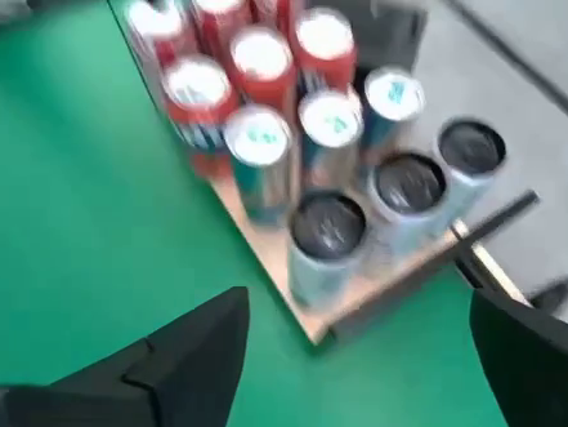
Prompt: If the image were rotated by 180 degrees, would the black-topped can seen at (327, 219) lie to the left or right of the red canned beverage seen at (202, 96)? Return JSON.
Response: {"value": "left"}

Prompt: Suppose a pointer is wrongly resting on the black-topped can seen at (327, 219) instead of the red canned beverage seen at (202, 96). To fix it, should it slide right or left in the picture? Return JSON.
Response: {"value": "left"}

Prompt: In a top-to-bottom list of what's in the photo, would the blue-tabbed can seen at (256, 130) be placed ahead of the black-topped can seen at (327, 219)? Return JSON.
Response: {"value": "yes"}

